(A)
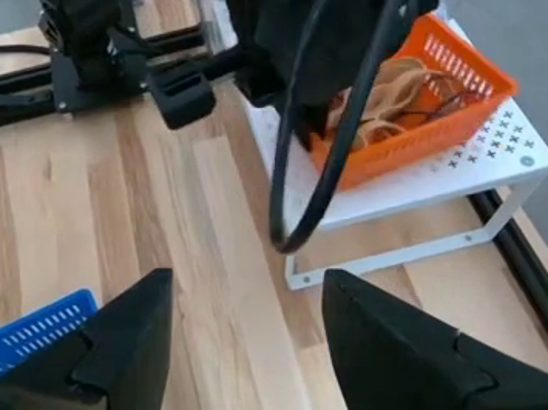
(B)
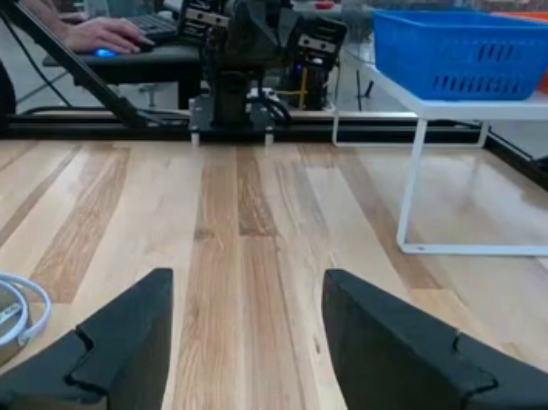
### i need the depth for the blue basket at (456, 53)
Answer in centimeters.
40.7 cm

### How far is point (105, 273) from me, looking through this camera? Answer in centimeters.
41.1 cm

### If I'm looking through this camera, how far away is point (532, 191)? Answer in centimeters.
63.0 cm

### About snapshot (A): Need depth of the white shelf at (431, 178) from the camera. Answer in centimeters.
42.1 cm

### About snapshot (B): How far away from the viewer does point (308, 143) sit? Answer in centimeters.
75.2 cm

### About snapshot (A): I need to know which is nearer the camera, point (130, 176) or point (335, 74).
point (335, 74)

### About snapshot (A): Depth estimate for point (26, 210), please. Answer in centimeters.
55.7 cm

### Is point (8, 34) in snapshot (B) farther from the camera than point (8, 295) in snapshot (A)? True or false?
true

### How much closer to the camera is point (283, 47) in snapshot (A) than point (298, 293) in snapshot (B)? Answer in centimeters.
12.7 cm

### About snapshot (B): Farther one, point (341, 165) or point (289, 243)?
point (341, 165)

